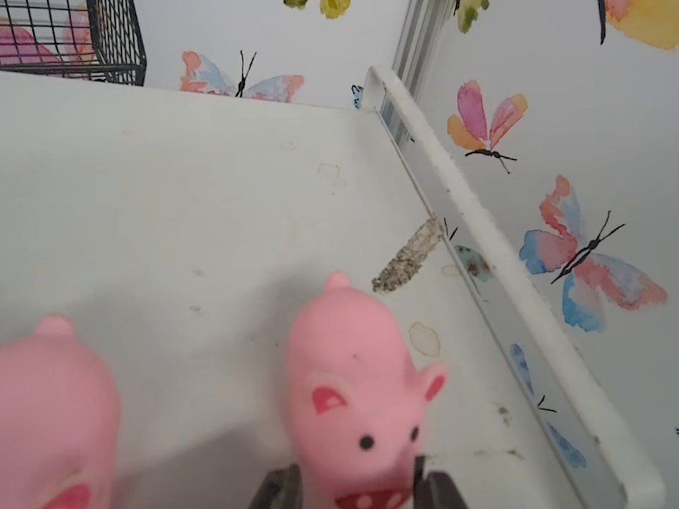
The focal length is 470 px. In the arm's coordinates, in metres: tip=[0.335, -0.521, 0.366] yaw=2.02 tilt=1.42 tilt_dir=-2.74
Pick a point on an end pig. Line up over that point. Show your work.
End pig: pixel (354, 382)
Spot straight below the gripper: (352, 488)
Offset right in the image ≈ -0.005 m
Offset up in the image ≈ 0.011 m
Image right, in the arm's axes = (cos(yaw), sin(yaw)) = (cos(2.02), sin(2.02)) = (-0.434, 0.901)
Image up, in the arm's axes = (-sin(yaw), cos(yaw)) = (-0.901, -0.434)
Move = offset right × image right + offset up × image up = -0.005 × (-0.434, 0.901) + 0.011 × (-0.901, -0.434) = (-0.008, -0.009) m
New position = tip + move = (0.335, -0.521) + (-0.008, -0.009) = (0.327, -0.530) m
Distance to move = √((-0.008)² + (-0.009)²) = 0.012 m
Lined up already (within 0.02 m)? 0.012 < 0.02, so yes
